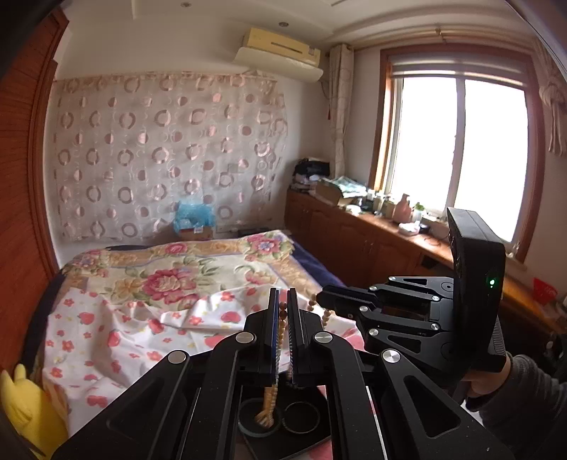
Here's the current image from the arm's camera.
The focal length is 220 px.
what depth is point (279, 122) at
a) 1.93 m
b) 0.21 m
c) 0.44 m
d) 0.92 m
a
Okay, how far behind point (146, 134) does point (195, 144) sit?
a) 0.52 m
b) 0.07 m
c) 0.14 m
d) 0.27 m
d
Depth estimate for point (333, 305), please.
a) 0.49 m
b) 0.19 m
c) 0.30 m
b
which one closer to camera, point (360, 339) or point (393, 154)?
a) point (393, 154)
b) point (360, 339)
b
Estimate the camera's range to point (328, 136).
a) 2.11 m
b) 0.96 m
a
